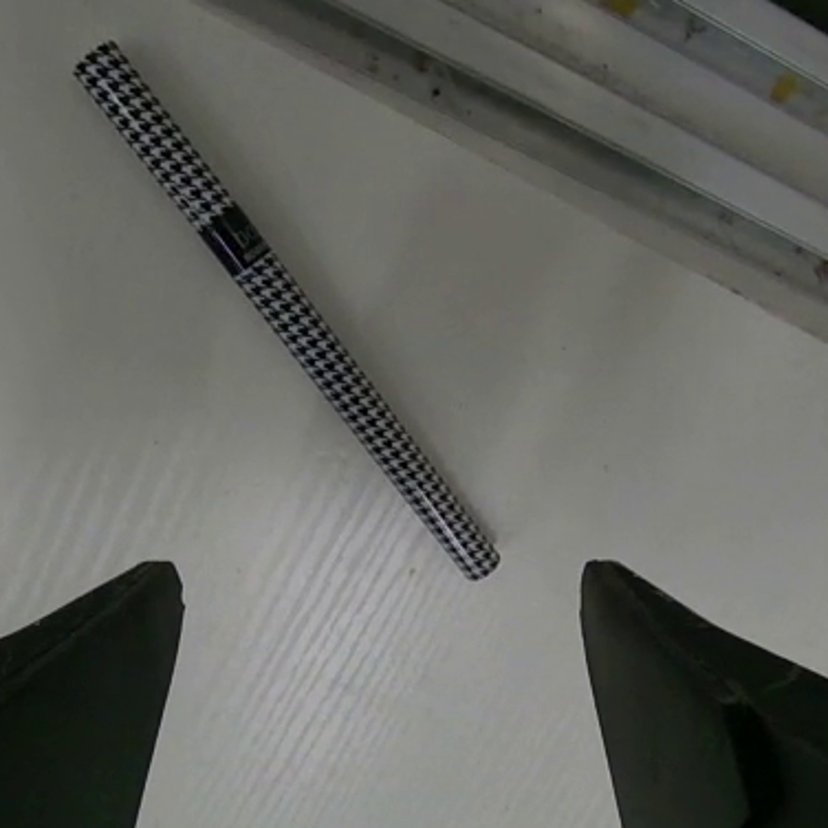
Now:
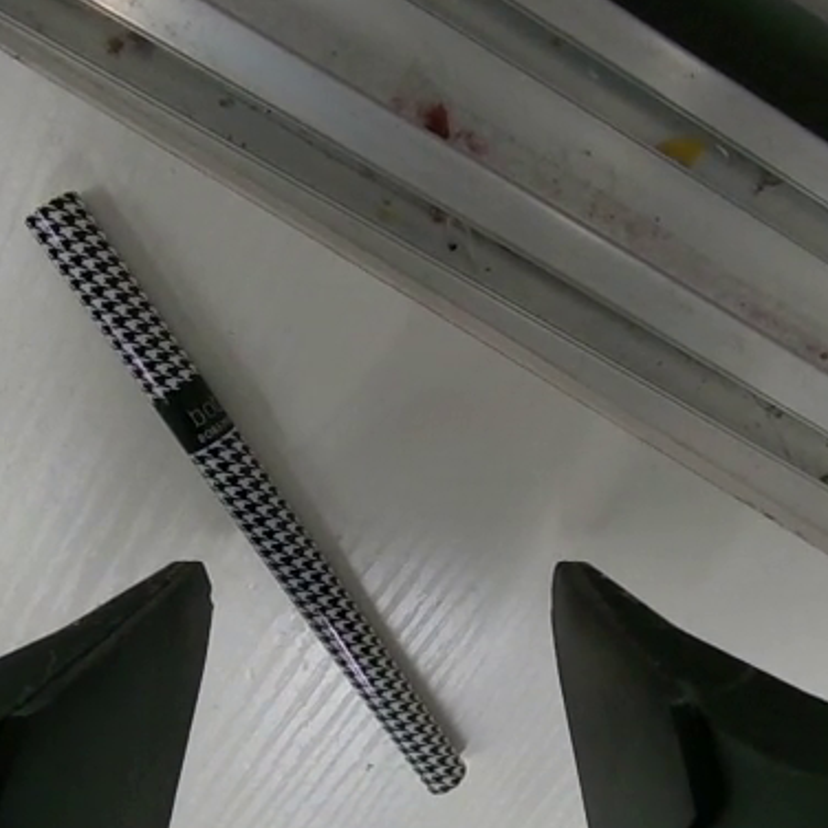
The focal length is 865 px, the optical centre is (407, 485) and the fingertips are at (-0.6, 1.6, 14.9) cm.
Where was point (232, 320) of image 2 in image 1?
[263, 151]
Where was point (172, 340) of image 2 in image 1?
[212, 171]
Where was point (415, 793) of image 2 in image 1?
[455, 589]
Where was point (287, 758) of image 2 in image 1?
[336, 575]
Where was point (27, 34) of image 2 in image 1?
out of view
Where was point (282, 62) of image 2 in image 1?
out of view
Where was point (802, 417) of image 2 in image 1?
[753, 216]
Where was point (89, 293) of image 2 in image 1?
[138, 129]
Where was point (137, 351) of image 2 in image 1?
[185, 179]
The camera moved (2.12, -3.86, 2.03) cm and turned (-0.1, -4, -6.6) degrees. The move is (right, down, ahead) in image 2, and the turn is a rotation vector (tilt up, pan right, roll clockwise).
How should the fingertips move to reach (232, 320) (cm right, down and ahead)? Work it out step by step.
Same point in image 1: (263, 151)
Lens distortion: small
Without the rotation = (263, 151) rotated by (0.1, 4, 6.6) degrees = (363, 141)
Disparity in y = 141 - 320 = -179 px
Pixels from centre = 141 - 485 = -344 px
Depth = (focal length * move down - pixels from centre * move ahead) / disparity = (865 * (-3.86) - (-344) * 2.03) / (-179) = (-3338.9 - (-698.32)) / (-179) = -2640.58 / (-179) = 14.8 cm
Right of the camera = (x - centre x) * depth / focal length = (232 - 407) * 14.8 / 865 = -3.0 cm
Down from the camera = (y - centre y) * depth / focal length = (320 - 485) * 14.8 / 865 = -2.8 cm
From the fingertips = (right, down, depth) - fingertips = (-3.0, -2.8, 14.8) - (-0.6, 1.6, 14.9) = (-2.4, -4.4, -0.1) cm
Between the fingers? no
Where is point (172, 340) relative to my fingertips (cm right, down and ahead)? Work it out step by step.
Same point in image 1: (212, 171)
Lens distortion: small
Without the rotation = (212, 171) rotated by (0.1, 4, 6.6) degrees = (311, 156)
Disparity in y = 156 - 340 = -184 px
Pixels from centre = 156 - 485 = -329 px
Depth = (focal length * move down - pixels from centre * move ahead) / disparity = (865 * (-3.86) - (-329) * 2.03) / (-184) = (-3338.9 - (-667.87)) / (-184) = -2671.03 / (-184) = 14.5 cm
Right of the camera = (x - centre x) * depth / focal length = (172 - 407) * 14.5 / 865 = -3.9 cm
Down from the camera = (y - centre y) * depth / focal length = (340 - 485) * 14.5 / 865 = -2.4 cm
From the fingertips = (right, down, depth) - fingertips = (-3.9, -2.4, 14.5) - (-0.6, 1.6, 14.9) = (-3.3, -4.0, -0.4) cm
Between the fingers? no
